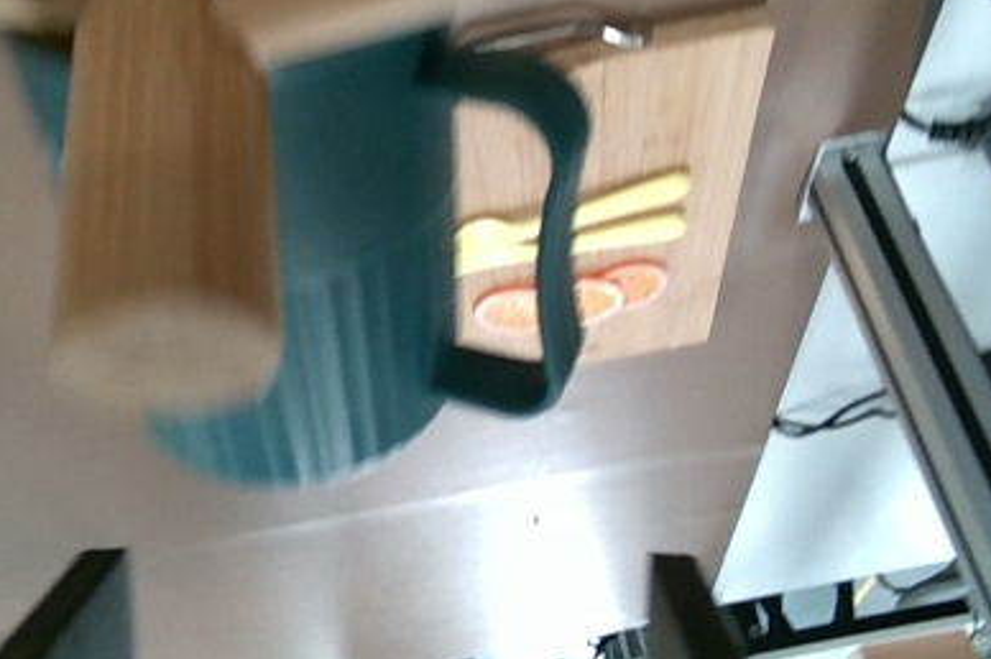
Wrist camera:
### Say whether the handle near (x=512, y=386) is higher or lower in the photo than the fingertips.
Higher

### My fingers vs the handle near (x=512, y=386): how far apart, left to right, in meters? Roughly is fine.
Right 0.02 meters

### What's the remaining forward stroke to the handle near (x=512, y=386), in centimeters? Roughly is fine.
3 centimeters

